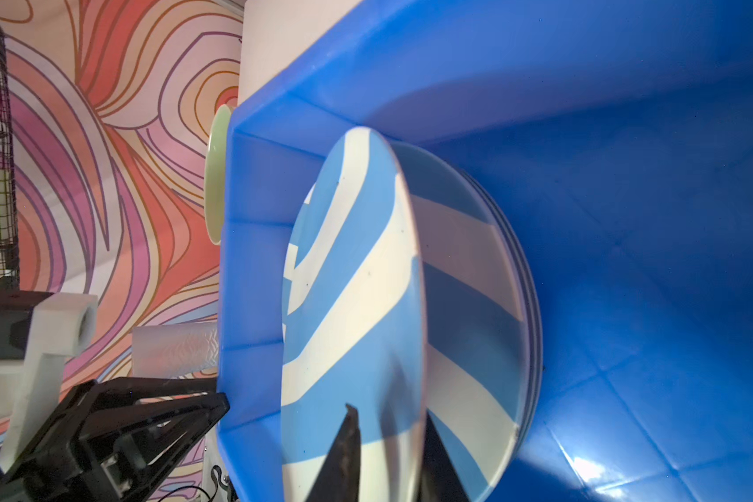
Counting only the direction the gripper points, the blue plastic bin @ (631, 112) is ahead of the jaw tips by 7.0 cm.
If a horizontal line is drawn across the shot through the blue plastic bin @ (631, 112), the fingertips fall below it.
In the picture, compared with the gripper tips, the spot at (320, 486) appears lower.
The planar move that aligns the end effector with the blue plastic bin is 10.2 cm to the right and 8.1 cm up.
